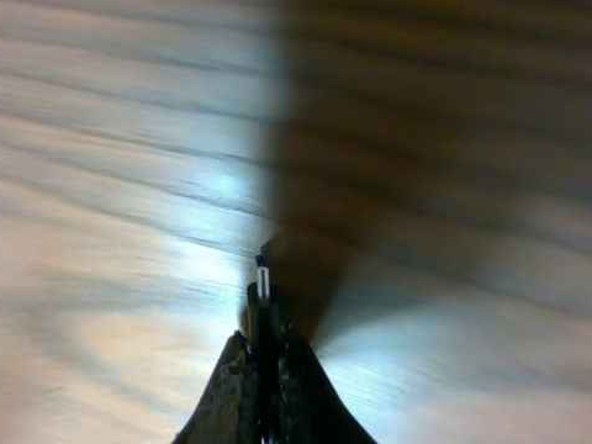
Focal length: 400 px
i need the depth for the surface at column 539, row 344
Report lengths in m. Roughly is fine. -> about 0.08 metres
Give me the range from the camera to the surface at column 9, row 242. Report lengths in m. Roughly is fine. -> about 0.10 metres
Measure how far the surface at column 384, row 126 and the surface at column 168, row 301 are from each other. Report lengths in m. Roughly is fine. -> about 0.06 metres
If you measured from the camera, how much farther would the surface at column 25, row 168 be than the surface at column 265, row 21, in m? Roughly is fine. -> about 0.02 metres
